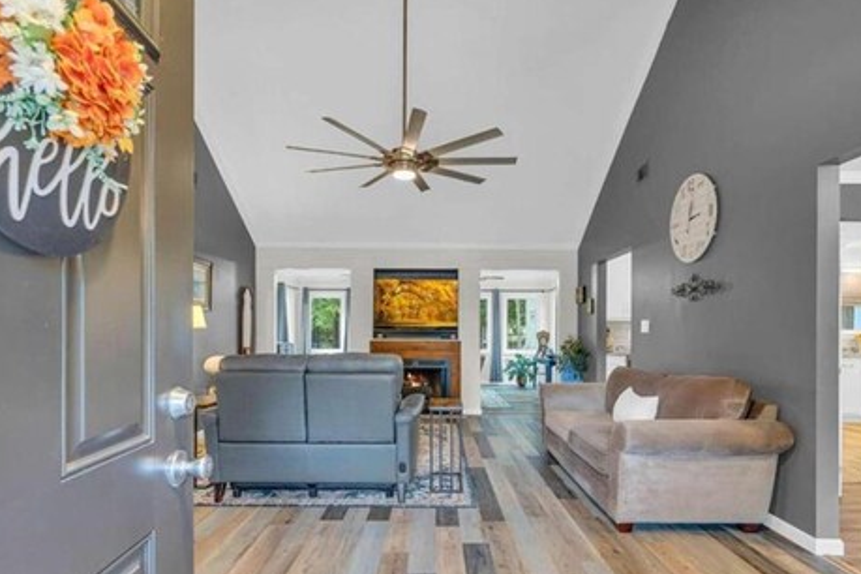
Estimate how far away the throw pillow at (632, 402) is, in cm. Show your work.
Edges: (613, 404), (658, 404)
Actual span ≈ 32.4 cm
Apparent span = 658 − 613 = 45 px
Focal length ≈ 530 px
Depth = focal length × actual span / apparent span = 530 × 32.4 / 45 = 381.6 cm
